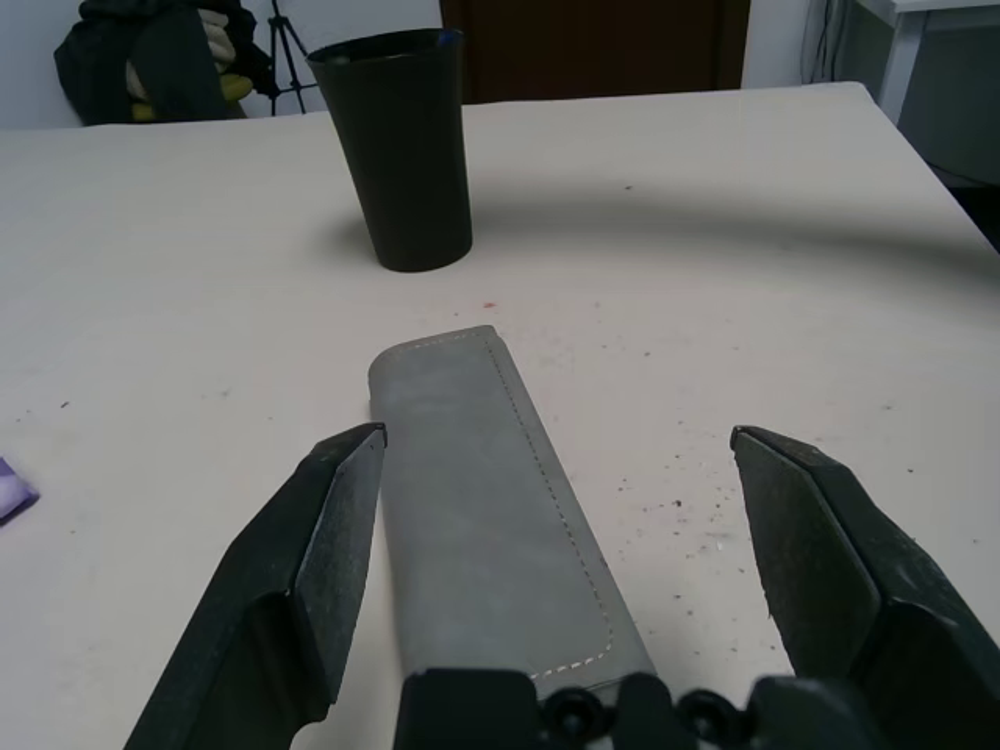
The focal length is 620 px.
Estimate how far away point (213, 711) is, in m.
0.06
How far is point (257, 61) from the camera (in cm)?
158.9
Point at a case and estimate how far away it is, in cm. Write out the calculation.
Pixel: (483, 514)
Edges: (391, 575), (573, 492)
Size in pixels = √((573 − 391)² + (575 − 492)²) = 200 px
True size ≈ 5.7 cm
Distance = focal length × true size / size in pixels = 620 × 5.7 / 200 = 17.7 cm
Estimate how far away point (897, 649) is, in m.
0.07
